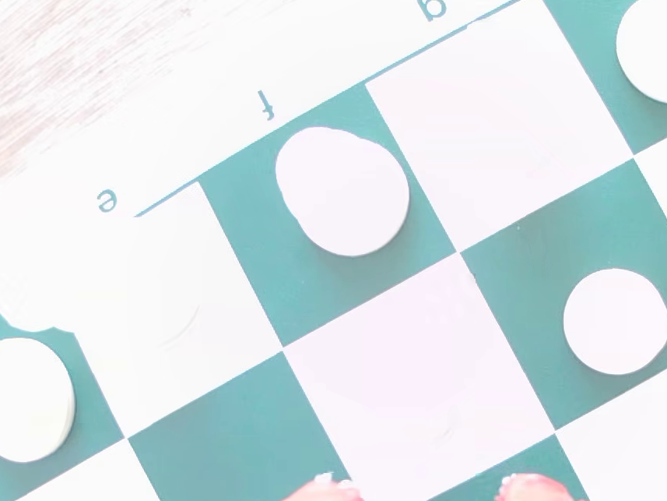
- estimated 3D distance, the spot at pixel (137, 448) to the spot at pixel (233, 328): 0.032 metres
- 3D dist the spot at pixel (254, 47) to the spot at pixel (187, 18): 0.017 metres
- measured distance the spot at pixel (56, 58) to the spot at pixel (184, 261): 0.056 metres
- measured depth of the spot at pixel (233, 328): 0.186 metres
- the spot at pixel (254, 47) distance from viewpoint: 0.189 metres
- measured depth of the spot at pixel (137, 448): 0.188 metres
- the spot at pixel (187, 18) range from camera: 0.193 metres
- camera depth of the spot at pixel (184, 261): 0.188 metres
